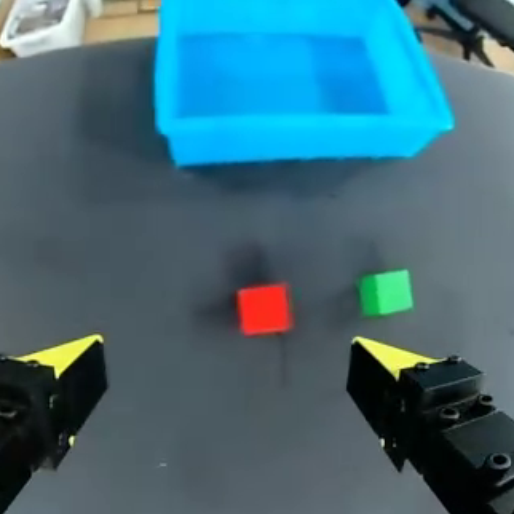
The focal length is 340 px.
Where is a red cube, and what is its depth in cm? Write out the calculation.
Pixel: (264, 305)
Opposite edges: (260, 285), (267, 334)
Size in pixels = √((267 − 260)² + (334 − 285)²) = 49 px
True size ≈ 3.4 cm
Depth = focal length × true size / size in pixels = 340 × 3.4 / 49 = 23.6 cm
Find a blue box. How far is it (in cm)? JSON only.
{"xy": [297, 91], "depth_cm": 29.8}
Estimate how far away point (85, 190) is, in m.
0.26
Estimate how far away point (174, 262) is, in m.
0.25
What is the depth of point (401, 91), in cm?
27.5
